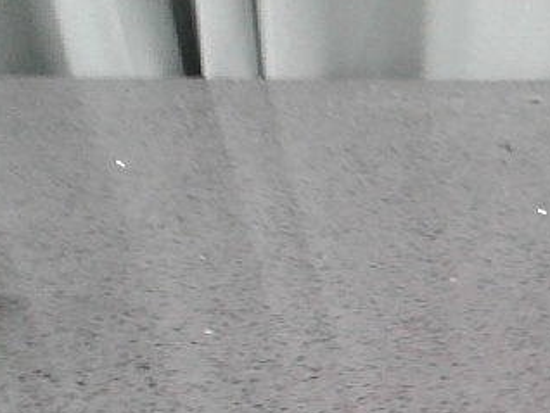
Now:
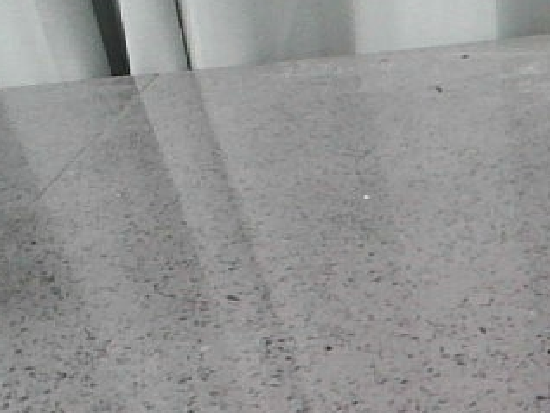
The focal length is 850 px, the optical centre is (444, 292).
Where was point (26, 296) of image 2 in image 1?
[121, 386]
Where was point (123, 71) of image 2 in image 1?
[197, 71]
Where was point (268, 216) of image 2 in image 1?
[344, 310]
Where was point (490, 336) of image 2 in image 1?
out of view
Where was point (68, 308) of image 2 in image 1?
[161, 409]
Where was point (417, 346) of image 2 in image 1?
out of view
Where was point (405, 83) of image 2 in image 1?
[475, 133]
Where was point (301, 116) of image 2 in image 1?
[373, 166]
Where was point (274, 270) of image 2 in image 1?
[351, 387]
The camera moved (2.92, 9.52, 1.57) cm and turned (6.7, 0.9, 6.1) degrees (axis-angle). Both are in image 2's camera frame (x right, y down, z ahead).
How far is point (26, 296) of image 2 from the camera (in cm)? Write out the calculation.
Match in image 1: (121, 386)
Lens distortion: small
With the camera's turn undone = (121, 386) rotated by (-6.7, -0.9, -6.1) degrees = (116, 525)
Disparity in y = 525 - 296 = 229 px
Pixels from centre = 525 - 292 = 233 px
Depth = (focal length × move down - pixels from centre × move ahead) / disparity = (850 × 9.52 - 233 × 1.57) / 229 = (8092 - 365.81) / 229 = 7726.19 / 229 = 33.7 cm
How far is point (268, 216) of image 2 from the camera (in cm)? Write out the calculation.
Match in image 1: (344, 310)
Lens distortion: small
With the camera's turn undone = (344, 310) rotated by (-6.7, -0.9, -6.1) degrees = (337, 422)
Disparity in y = 422 - 216 = 206 px
Pixels from centre = 422 - 292 = 130 px
Depth = (focal length × move down - pixels from centre × move ahead) / disparity = (850 × 9.52 - 130 × 1.57) / 206 = (8092 - 204.1) / 206 = 7887.9 / 206 = 38.3 cm
